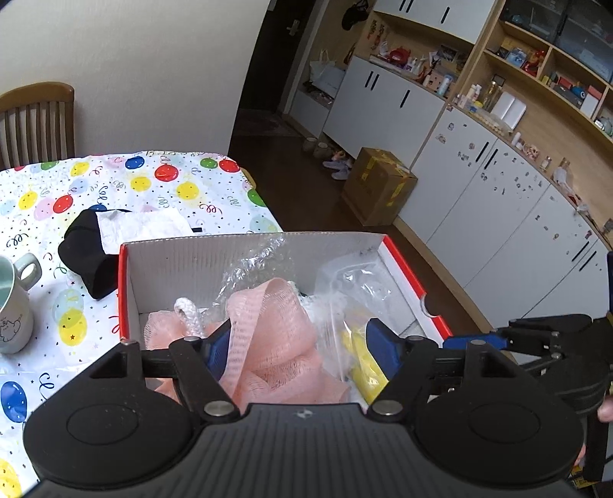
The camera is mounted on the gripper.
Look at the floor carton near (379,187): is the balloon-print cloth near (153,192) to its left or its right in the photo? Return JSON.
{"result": "left"}
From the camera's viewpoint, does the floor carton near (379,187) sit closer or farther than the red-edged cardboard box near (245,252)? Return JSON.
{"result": "farther"}
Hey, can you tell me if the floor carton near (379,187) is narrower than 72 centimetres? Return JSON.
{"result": true}
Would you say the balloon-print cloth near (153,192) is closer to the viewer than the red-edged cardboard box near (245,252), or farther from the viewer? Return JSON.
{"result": "farther"}
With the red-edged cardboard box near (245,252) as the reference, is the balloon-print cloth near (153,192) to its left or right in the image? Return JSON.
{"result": "left"}
